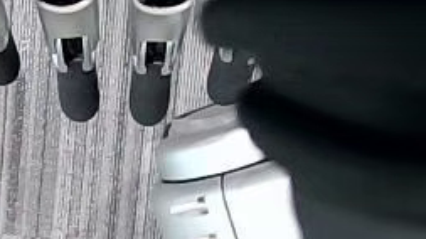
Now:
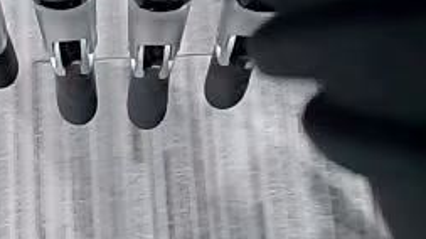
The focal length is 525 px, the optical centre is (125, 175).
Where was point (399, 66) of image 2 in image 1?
on the gripper
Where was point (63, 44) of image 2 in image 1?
on the gripper
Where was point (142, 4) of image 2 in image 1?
on the gripper
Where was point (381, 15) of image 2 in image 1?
on the gripper
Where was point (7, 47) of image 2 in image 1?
on the gripper
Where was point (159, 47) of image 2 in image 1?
on the gripper
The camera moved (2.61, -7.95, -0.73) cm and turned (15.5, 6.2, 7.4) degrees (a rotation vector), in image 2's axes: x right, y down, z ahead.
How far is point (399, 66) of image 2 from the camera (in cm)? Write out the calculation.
In image 1: it moves with the camera, so can't triangulate
Depth by eye ≈ 6.6 cm
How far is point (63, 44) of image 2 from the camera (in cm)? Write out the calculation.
In image 1: it moves with the camera, so can't triangulate
Depth by eye ≈ 15.7 cm
